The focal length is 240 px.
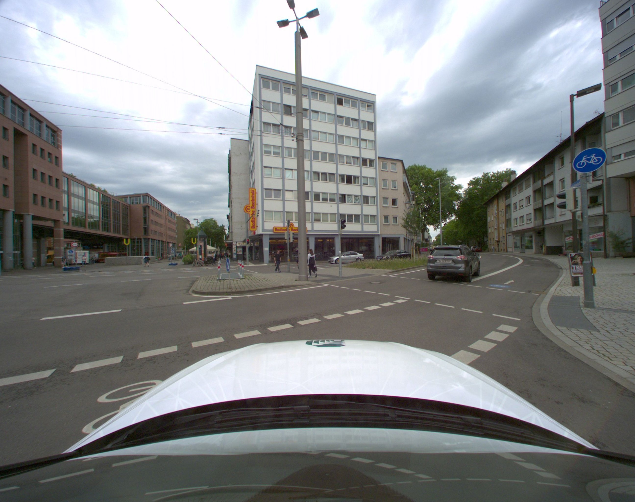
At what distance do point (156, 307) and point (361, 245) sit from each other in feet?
119

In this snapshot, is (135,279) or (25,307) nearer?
(25,307)

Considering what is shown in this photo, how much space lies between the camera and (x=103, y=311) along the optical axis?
21.5 ft

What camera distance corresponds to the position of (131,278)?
1594 centimetres

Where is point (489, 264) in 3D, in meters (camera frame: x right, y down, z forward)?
(14.03, 1.23, 19.92)

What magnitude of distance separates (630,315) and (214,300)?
34.9 ft

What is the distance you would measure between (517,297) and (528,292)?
1518 millimetres

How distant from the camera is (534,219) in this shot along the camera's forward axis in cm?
3644

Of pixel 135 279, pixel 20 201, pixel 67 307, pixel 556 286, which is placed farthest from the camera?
pixel 20 201

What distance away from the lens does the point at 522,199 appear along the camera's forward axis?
4105 centimetres

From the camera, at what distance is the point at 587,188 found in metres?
24.1

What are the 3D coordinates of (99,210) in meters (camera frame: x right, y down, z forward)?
(-52.63, -9.08, 56.26)

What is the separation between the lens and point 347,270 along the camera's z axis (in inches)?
686

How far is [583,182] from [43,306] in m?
40.6

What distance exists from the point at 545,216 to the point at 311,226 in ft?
106

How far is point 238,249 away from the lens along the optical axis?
42765 millimetres

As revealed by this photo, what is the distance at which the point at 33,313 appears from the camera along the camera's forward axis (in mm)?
6423

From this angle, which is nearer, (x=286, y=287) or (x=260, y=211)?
(x=286, y=287)

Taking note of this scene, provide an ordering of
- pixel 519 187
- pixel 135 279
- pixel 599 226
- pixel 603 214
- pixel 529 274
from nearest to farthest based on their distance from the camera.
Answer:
1. pixel 529 274
2. pixel 135 279
3. pixel 603 214
4. pixel 599 226
5. pixel 519 187

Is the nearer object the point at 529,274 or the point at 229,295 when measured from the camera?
the point at 229,295

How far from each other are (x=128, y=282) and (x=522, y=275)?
2206 centimetres

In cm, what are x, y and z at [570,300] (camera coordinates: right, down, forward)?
(709, 145, 679)

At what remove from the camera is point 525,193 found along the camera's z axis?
39.4 meters
